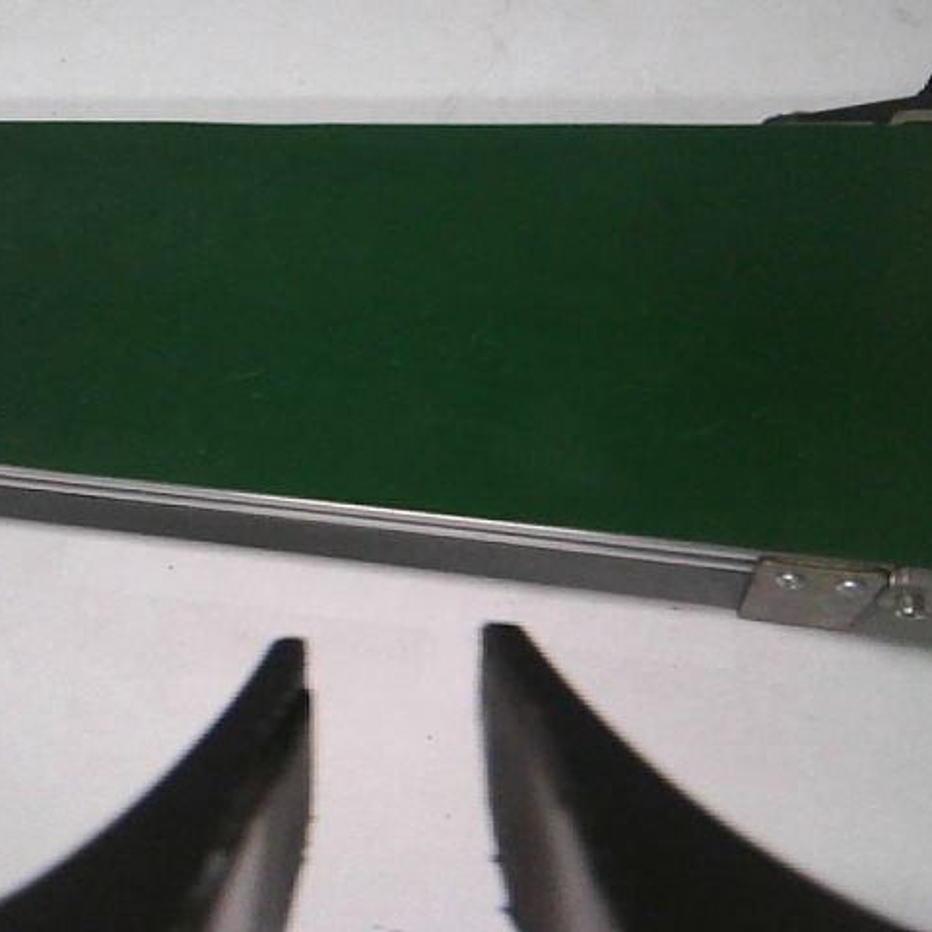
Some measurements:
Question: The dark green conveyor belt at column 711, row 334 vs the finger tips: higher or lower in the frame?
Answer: Higher.

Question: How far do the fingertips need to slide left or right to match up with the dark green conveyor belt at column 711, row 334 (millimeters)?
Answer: 95 millimeters right.

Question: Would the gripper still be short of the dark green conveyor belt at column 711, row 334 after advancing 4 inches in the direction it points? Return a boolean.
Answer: True

